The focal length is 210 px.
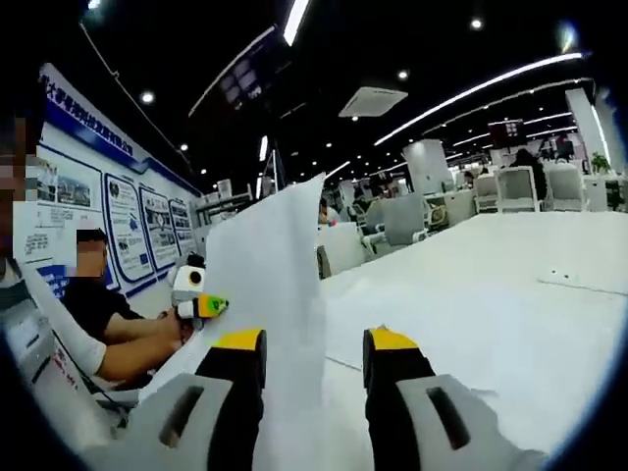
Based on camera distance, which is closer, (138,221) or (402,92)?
(138,221)

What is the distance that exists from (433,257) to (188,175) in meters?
5.174

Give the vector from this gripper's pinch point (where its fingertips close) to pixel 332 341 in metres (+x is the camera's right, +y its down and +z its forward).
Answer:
(0.013, 0.087, 0.130)

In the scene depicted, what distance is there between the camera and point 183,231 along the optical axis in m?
3.360

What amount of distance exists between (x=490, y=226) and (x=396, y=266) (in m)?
0.426

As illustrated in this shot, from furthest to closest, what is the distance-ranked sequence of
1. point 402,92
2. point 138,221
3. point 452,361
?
point 402,92 > point 138,221 > point 452,361

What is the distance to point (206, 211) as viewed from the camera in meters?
5.103

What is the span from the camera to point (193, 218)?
162.65 inches

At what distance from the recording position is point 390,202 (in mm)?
2040

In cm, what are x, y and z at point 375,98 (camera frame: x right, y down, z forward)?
(93.5, -214.4, 254.1)

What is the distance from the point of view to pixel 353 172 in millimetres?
5590

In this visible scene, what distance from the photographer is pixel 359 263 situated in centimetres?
205.0

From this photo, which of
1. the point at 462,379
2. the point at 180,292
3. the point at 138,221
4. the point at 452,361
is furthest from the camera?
the point at 138,221

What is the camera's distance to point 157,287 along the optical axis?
1882mm

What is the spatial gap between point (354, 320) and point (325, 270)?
66.80 inches

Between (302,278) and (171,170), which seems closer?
(302,278)

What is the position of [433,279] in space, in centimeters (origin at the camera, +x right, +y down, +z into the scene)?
(22.9, 7.9, 34.6)

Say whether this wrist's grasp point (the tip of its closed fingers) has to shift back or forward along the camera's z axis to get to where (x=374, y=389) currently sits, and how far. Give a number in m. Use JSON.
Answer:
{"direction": "back", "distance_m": 0.059}

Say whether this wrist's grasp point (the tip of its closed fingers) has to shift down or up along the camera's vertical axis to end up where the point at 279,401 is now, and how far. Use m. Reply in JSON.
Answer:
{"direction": "down", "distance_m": 0.110}

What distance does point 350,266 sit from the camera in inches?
80.39

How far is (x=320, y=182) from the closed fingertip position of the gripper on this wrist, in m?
0.124

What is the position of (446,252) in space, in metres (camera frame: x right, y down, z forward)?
(0.341, 0.037, 0.452)

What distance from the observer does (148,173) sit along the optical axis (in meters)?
2.159

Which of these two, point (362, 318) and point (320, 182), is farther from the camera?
point (362, 318)

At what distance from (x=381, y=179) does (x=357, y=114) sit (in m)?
2.095

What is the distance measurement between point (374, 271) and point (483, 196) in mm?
3251

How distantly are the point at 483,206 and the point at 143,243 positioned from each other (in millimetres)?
4732
